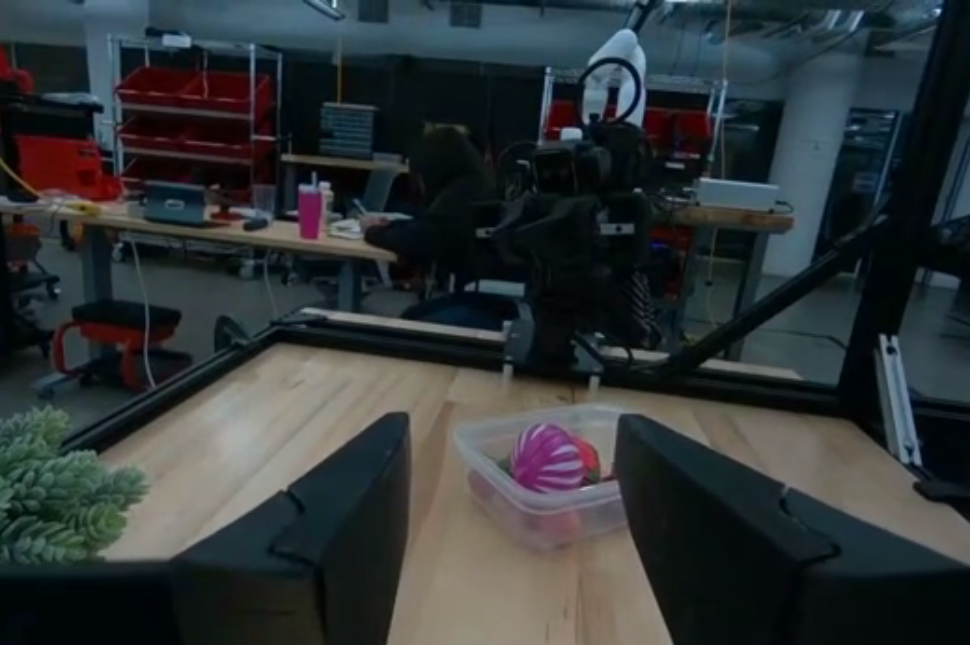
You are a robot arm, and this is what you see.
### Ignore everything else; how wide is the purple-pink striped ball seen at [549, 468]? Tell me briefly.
Around 47 mm, I'd say.

